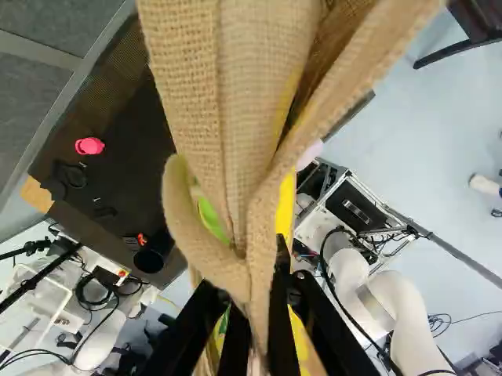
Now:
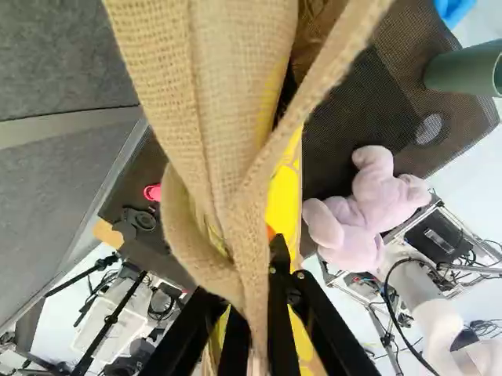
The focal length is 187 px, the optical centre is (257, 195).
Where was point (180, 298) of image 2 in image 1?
[117, 285]
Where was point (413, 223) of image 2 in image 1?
[330, 192]
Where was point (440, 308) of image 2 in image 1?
[350, 255]
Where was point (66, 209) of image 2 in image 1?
out of view
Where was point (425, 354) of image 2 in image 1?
[336, 295]
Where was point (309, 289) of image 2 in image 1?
on the gripper
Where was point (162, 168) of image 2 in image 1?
[96, 122]
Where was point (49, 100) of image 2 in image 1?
out of view
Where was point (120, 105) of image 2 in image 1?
[55, 46]
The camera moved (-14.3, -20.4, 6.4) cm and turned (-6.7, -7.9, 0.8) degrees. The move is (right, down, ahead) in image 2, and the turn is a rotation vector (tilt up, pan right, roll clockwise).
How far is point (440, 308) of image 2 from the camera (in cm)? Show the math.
Match in image 1: (350, 255)
Lens distortion: too large to triangulate
Estimated depth ~ 53.3 cm
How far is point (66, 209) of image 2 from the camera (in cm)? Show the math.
Match in image 1: out of view, so can't triangulate
Estimated depth ~ 44.2 cm
